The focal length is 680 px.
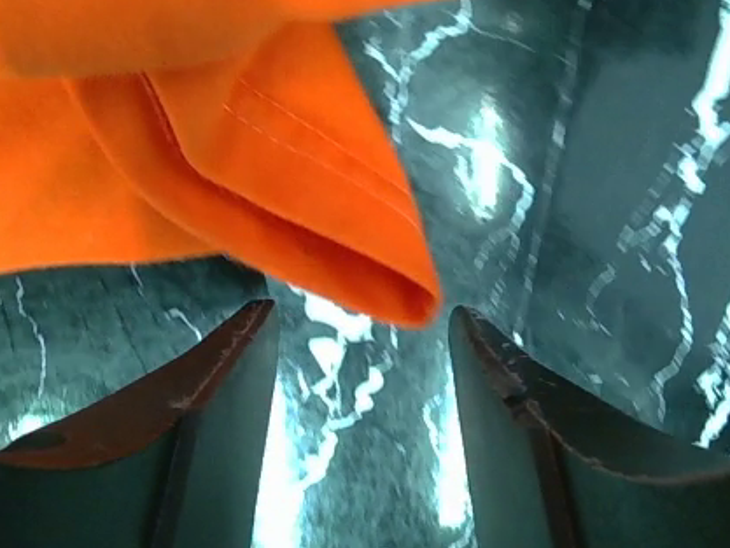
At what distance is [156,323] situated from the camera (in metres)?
0.153

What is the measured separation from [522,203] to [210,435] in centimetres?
10.1

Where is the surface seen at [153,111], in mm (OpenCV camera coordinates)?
(-35, -27, 112)

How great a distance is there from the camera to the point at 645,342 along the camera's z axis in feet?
0.672

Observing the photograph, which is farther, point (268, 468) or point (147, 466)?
point (268, 468)

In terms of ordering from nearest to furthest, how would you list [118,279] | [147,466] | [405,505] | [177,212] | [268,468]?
[147,466] < [177,212] < [118,279] < [268,468] < [405,505]

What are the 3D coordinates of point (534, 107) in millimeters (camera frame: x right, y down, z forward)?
(38, -38, 152)

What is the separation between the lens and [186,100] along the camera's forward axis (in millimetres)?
109

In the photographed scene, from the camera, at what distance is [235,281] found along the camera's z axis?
0.153m

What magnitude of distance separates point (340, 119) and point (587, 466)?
0.277 feet

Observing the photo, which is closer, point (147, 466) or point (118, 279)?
point (147, 466)

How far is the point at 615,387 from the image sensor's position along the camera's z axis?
0.212 meters

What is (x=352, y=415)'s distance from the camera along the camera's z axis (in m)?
0.185

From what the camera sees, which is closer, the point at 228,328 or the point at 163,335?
the point at 228,328

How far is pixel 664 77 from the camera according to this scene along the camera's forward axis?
0.158 meters

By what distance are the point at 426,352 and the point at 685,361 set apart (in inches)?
3.64

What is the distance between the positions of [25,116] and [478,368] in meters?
0.091

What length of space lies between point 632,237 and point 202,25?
5.23 inches

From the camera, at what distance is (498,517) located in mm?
105

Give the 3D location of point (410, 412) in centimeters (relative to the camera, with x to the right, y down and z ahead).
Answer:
(1.3, 3.8, 19.1)

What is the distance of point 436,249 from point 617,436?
0.287 ft

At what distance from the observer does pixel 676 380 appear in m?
0.220

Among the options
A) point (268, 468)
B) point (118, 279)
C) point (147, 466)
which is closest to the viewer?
point (147, 466)
